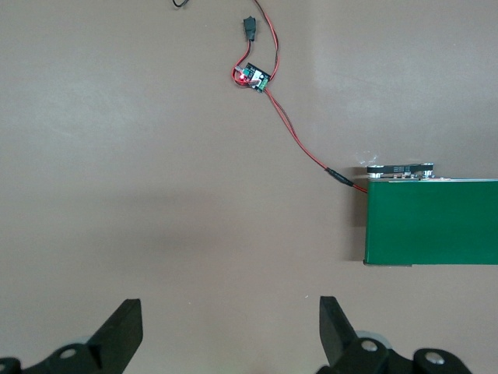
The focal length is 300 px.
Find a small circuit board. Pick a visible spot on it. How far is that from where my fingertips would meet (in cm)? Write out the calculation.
Where the fingertips would meet: at (232, 304), depth ≈ 16.4 cm
Small circuit board: at (251, 72), depth ≈ 54.8 cm
Ahead = object depth - fingertip depth = 54.8 - 16.4 = 38.4 cm
Right of the fingertips ≈ 1.1 cm
Down from the fingertips ≈ -27.8 cm
Straight-line distance = sqrt(ahead^2 + right^2 + down^2) = sqrt(38.4^2 + 1.1^2 + (-27.8)^2) = 47.4 cm
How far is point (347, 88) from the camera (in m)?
0.552
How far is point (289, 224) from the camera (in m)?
0.602
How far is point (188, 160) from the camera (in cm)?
59.3
